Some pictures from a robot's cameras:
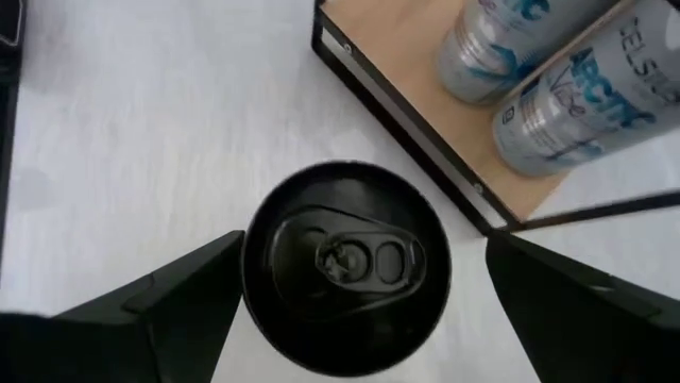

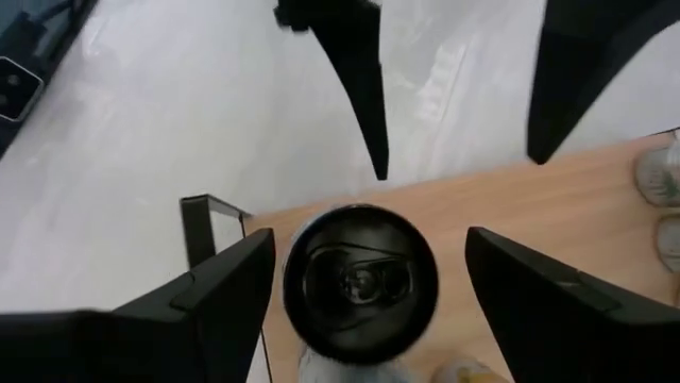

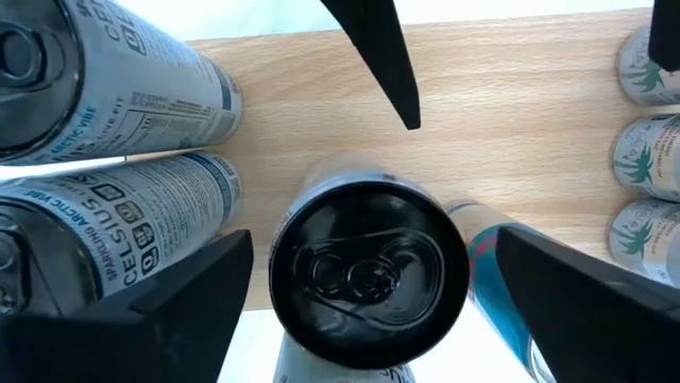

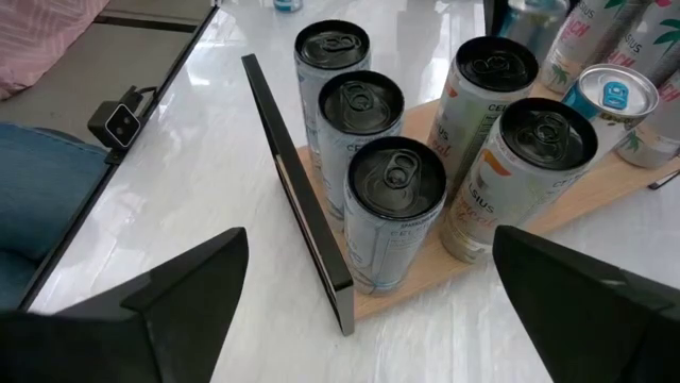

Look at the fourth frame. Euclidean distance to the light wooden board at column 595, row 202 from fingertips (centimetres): 34.6
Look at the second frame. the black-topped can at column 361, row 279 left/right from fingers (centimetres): left by 0.3
